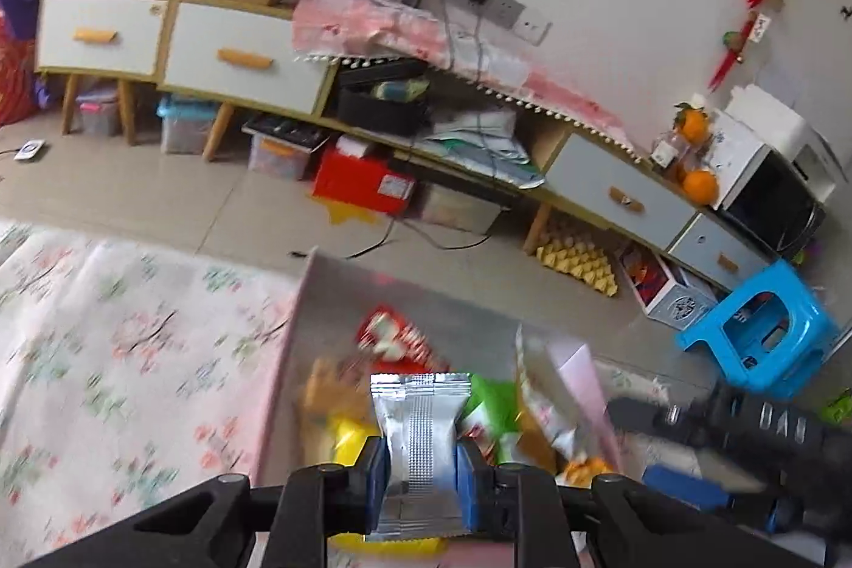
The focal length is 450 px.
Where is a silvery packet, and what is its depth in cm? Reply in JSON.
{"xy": [418, 408], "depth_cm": 14.6}
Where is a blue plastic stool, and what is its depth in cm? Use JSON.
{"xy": [749, 373], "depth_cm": 104.8}
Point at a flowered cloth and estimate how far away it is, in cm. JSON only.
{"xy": [104, 376], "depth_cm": 23.0}
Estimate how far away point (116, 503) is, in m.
0.190
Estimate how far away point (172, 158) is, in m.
0.913
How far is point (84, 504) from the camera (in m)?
0.180
